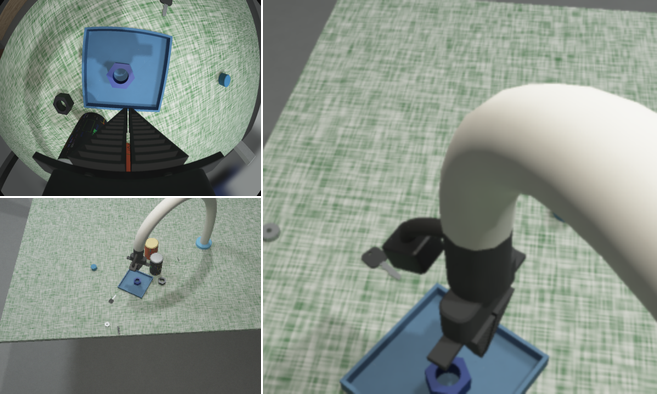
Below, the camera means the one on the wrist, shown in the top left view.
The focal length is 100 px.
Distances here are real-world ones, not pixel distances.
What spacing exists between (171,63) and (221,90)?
0.191 meters

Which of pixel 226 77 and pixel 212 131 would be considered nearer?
pixel 226 77

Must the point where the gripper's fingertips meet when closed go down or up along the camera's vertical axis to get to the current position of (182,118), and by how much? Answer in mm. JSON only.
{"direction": "down", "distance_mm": 36}

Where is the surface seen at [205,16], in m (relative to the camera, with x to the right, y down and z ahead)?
(0.172, -0.185, 0.124)

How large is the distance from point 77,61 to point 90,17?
0.085m

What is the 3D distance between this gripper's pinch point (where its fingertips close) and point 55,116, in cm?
20.1

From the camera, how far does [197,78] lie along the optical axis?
18.1 centimetres

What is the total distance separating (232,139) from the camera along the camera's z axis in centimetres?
34.4

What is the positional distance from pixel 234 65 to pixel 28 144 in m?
0.832

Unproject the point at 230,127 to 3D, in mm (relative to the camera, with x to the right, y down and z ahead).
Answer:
(468, 140, 281)

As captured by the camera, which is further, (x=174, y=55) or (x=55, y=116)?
(x=55, y=116)

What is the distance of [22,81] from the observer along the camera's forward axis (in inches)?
5.84

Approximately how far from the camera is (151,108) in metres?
0.189

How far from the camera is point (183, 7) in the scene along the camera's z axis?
120 millimetres

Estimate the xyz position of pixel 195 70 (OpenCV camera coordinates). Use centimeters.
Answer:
(13.7, -5.8, 17.4)

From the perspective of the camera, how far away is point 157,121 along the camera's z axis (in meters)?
0.214

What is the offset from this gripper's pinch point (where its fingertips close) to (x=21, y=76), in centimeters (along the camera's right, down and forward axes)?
(-28.5, -7.0, 3.4)

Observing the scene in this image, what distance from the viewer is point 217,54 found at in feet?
0.522

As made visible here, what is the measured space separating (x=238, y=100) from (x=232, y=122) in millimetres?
121

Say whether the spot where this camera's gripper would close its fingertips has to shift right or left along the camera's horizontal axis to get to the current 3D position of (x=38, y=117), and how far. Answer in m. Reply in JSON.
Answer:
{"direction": "left", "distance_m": 0.255}

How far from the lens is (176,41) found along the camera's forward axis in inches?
5.94

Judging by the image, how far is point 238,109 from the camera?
243 mm

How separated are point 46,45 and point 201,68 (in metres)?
0.334

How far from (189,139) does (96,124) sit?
27.4 cm

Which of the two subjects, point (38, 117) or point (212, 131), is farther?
point (212, 131)
